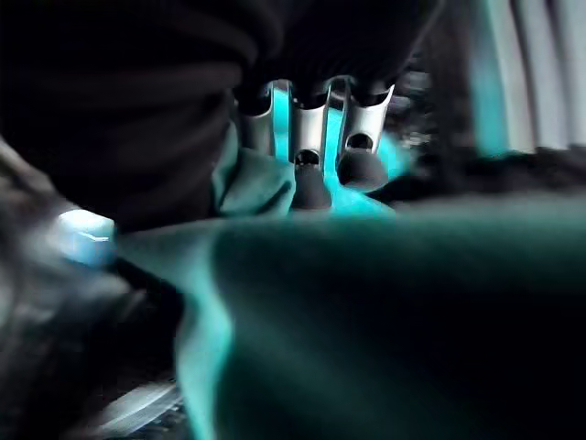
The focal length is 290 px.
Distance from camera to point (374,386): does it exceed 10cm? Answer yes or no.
No

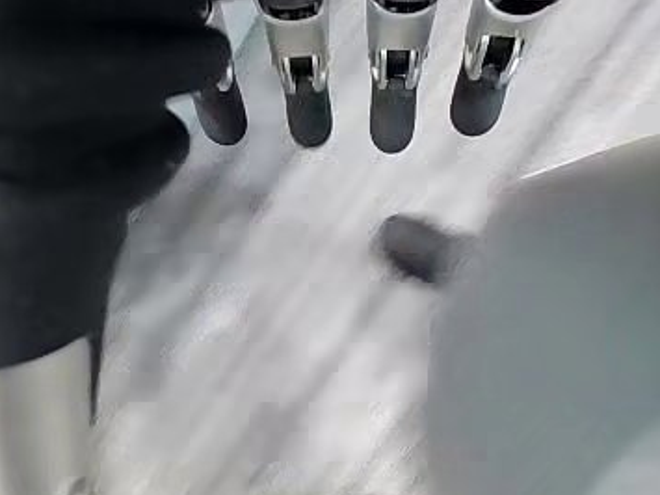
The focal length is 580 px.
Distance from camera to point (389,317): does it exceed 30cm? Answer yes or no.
Yes

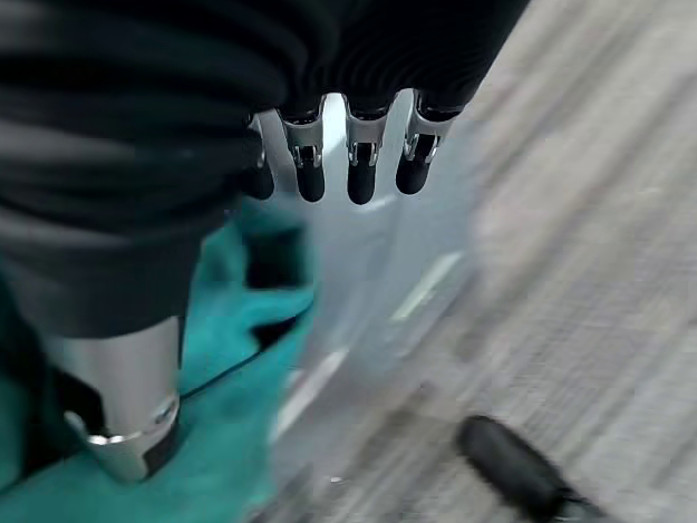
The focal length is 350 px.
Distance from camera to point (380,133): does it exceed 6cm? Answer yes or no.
Yes

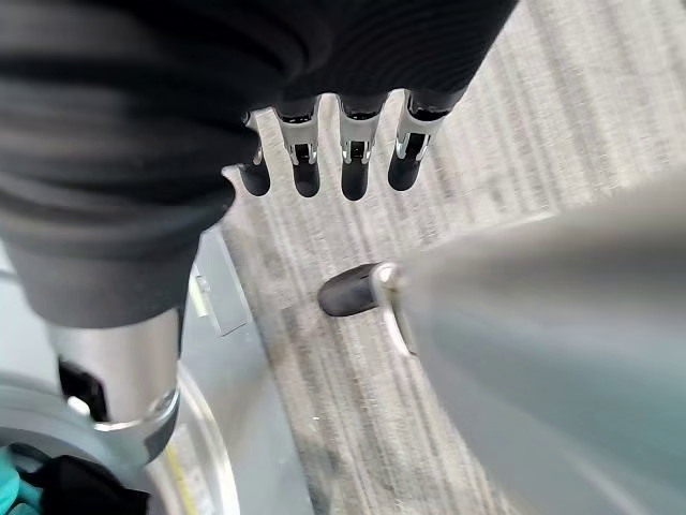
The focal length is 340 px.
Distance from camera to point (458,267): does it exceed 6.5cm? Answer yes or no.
Yes

